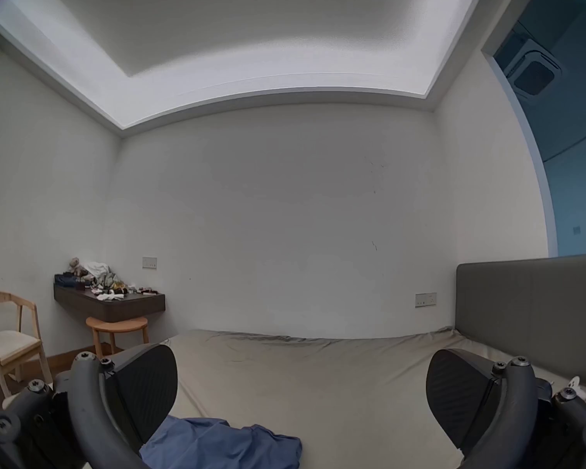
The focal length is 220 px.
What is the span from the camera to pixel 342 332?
138.9 centimetres

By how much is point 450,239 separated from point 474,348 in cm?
81.7

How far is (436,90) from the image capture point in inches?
50.78

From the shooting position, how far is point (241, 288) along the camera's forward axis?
4.969 ft

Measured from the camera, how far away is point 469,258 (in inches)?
47.54

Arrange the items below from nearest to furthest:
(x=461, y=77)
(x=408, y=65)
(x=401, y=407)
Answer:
(x=401, y=407)
(x=461, y=77)
(x=408, y=65)

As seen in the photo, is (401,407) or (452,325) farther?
(452,325)

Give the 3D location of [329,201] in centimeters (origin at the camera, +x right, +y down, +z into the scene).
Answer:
(25.7, -23.2, 153.0)

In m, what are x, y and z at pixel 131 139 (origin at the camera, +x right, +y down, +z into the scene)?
(-1.814, -1.059, 1.903)

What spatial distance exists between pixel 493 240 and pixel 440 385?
4.738 feet

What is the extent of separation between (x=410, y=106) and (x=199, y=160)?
1899 millimetres

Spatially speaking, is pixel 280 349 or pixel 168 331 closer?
pixel 280 349

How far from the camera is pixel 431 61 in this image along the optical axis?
121.3 cm

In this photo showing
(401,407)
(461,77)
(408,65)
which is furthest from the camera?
(408,65)

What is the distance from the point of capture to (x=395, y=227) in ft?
4.75

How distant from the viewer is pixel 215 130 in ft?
5.73

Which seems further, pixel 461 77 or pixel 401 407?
pixel 461 77

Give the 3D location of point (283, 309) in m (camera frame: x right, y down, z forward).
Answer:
(-0.068, 0.515, 1.459)

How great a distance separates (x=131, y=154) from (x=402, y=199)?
2.62 metres

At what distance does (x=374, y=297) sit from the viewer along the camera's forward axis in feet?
4.58

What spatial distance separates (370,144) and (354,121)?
0.24m

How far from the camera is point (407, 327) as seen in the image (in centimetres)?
133.5

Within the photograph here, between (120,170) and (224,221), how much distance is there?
4.921 ft
